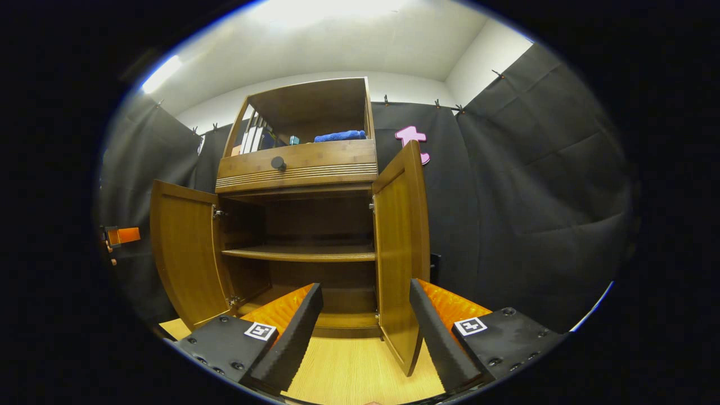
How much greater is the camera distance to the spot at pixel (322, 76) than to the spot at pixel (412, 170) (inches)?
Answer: 57.7 inches
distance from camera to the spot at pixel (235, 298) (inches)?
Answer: 18.3 inches
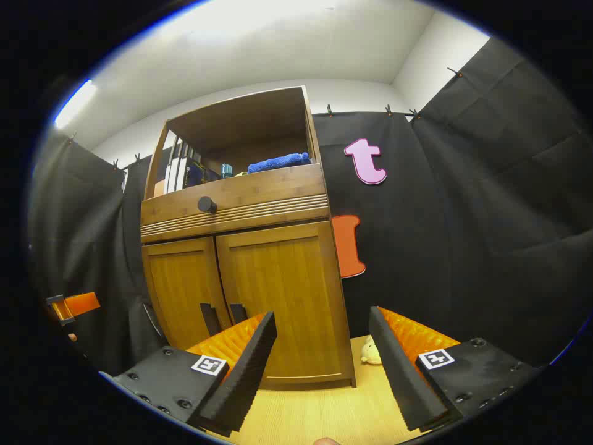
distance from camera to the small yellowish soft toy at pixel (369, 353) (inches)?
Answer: 21.7 inches
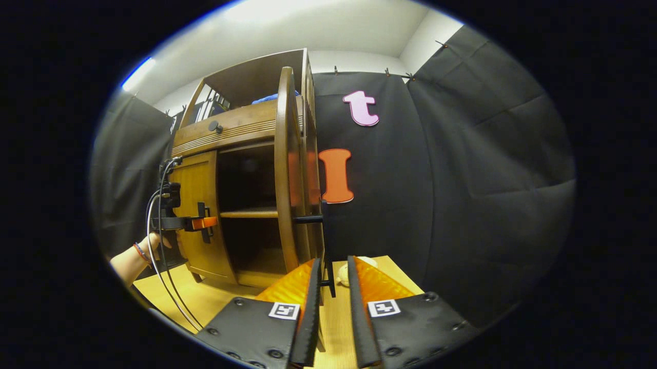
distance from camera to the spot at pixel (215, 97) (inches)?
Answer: 26.8 inches
